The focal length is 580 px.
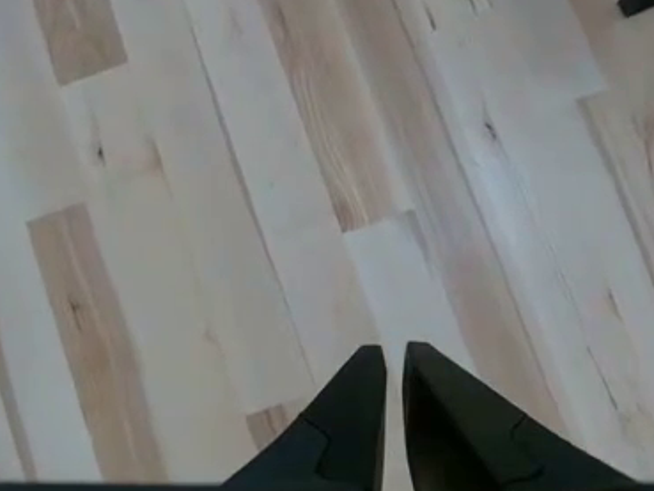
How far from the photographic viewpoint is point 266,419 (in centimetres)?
32.4

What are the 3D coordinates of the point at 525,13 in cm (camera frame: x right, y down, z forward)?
(11.9, -13.9, 34.9)

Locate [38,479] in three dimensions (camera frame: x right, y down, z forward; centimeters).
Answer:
(-16.8, 13.6, 32.9)

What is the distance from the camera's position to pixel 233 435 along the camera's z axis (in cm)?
32.4

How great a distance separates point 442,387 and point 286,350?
253 millimetres

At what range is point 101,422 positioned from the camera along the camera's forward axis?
1.085ft

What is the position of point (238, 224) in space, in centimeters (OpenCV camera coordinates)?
(-5.2, -1.2, 34.2)

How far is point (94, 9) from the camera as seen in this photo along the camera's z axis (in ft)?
1.212

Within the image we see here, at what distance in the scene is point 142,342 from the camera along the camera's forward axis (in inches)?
13.22

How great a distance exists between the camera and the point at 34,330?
34.1cm

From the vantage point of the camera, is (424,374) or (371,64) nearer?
(424,374)

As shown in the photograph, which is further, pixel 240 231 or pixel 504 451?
pixel 240 231

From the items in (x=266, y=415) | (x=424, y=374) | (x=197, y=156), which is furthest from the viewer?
(x=197, y=156)

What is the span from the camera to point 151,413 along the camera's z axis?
12.97 inches

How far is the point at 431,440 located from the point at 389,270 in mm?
254

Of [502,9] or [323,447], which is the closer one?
[323,447]

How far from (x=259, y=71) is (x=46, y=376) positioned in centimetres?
22.2

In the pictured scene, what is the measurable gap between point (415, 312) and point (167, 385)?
0.149 meters

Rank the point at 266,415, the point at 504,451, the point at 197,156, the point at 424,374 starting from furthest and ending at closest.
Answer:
the point at 197,156 > the point at 266,415 > the point at 424,374 > the point at 504,451

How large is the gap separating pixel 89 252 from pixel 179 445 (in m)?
0.126

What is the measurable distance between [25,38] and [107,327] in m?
0.191

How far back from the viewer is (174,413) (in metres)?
0.328

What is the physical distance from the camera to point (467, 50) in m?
0.348
